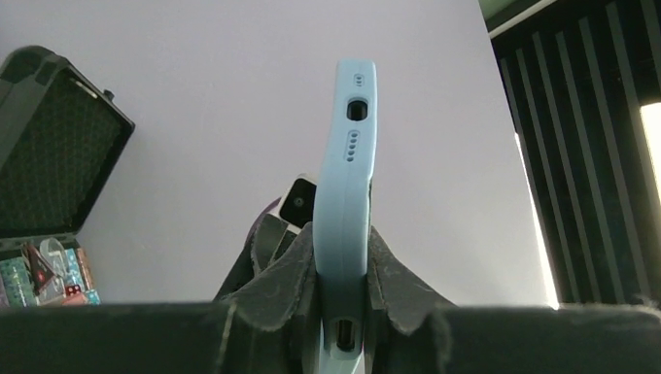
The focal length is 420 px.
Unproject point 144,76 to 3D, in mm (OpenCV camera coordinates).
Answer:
(-335, -200, 763)

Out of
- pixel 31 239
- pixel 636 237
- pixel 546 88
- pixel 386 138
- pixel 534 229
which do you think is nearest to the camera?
pixel 31 239

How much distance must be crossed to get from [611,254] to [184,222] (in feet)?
7.407

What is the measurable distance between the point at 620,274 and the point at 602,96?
95.7cm

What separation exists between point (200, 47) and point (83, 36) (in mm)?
196

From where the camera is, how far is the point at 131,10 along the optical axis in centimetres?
75.9

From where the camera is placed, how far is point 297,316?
70mm

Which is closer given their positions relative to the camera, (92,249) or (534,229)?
(92,249)

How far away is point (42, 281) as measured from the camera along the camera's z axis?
529mm

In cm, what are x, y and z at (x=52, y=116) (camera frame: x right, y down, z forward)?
(-32.4, -8.3, 49.7)

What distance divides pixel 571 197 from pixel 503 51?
3.259 ft

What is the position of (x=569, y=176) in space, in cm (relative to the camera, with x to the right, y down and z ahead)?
(135.7, -6.1, 229.8)

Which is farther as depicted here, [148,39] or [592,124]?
[592,124]

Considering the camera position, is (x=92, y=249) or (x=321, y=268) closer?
(x=321, y=268)

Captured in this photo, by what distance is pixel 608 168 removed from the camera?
83.65 inches

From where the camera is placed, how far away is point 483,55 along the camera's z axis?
0.902 meters

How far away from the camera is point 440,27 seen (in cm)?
88.3

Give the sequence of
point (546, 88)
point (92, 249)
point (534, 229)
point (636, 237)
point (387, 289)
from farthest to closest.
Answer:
point (546, 88), point (636, 237), point (534, 229), point (92, 249), point (387, 289)

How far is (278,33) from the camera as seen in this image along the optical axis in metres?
0.815

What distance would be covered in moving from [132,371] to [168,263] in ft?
2.597

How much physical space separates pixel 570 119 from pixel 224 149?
2149 mm

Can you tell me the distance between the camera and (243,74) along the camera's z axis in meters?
0.800

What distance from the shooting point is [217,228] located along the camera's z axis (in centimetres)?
78.4
